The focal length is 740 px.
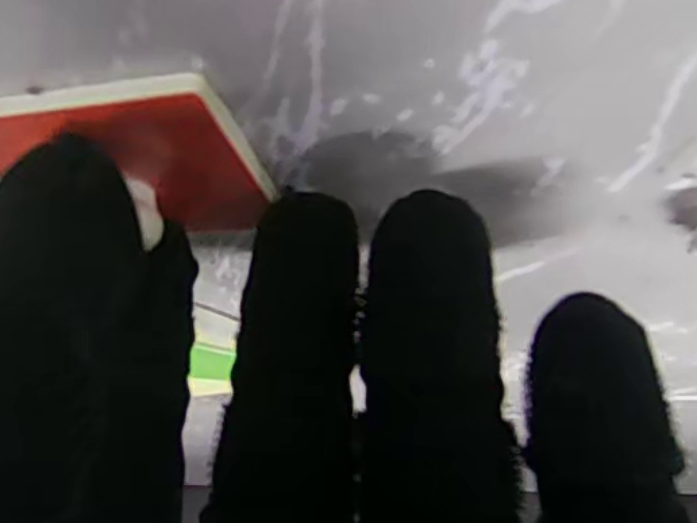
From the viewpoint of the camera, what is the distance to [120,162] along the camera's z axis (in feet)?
0.364

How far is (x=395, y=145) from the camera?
11.1cm

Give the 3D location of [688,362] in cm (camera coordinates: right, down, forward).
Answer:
(8.3, 2.6, 20.6)

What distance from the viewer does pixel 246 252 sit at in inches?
5.66

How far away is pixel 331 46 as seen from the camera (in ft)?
0.298

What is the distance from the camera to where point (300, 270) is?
11.4cm

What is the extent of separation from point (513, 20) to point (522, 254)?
66mm

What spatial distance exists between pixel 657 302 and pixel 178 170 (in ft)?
0.349

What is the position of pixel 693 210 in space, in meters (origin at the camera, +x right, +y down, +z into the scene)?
(0.053, -0.008, 0.129)

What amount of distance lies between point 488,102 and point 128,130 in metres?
0.049

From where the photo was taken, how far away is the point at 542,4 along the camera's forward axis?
85 millimetres

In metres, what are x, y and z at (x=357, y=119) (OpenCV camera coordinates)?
(0.001, -0.020, 0.105)

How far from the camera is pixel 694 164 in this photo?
0.116 meters

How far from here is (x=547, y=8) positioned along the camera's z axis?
8.6 centimetres

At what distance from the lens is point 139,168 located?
112 millimetres
